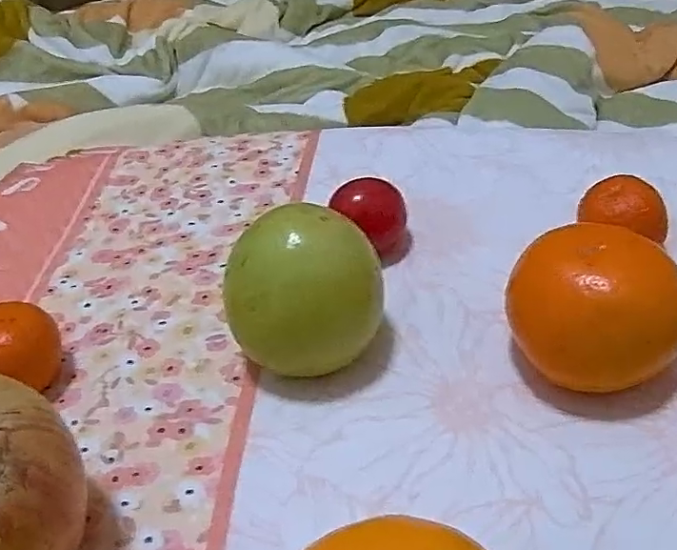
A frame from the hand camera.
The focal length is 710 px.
proximity winner the surface at (171, 379) vs the surface at (257, 36):
surface at (171, 379)
the surface at (567, 118) distance to camera (inches):
27.4
depth reading for the surface at (640, 456) (inches):
7.7
the surface at (46, 121) depth value (inches):
33.9
depth reading for the surface at (65, 342) (inches):
10.6
